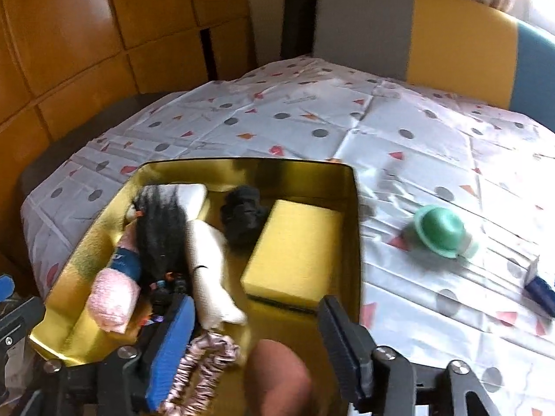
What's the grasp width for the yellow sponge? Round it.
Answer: approximately 3 inches
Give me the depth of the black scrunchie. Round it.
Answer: approximately 10 inches
